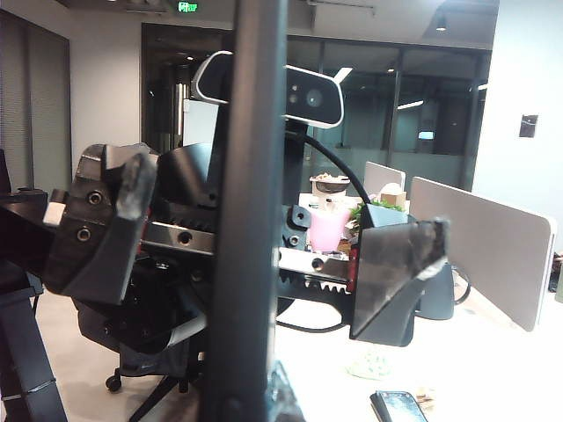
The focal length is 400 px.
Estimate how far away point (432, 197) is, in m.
1.891
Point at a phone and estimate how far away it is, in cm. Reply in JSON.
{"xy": [393, 406], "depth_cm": 74.7}
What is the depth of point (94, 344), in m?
2.286
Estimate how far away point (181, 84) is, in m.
5.169
